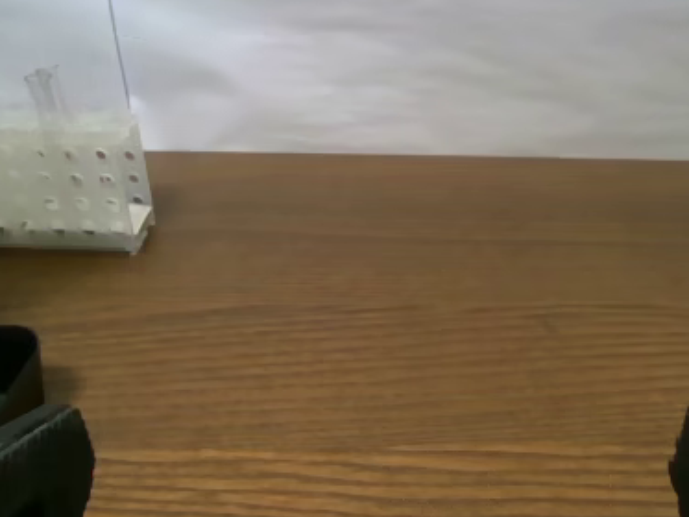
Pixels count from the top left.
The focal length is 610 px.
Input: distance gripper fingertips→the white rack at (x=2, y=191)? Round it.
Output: about 0.44 m
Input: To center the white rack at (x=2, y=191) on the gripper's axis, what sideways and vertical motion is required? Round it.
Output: 0.28 m left; 0.09 m down
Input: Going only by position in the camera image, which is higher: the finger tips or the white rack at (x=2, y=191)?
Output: the white rack at (x=2, y=191)
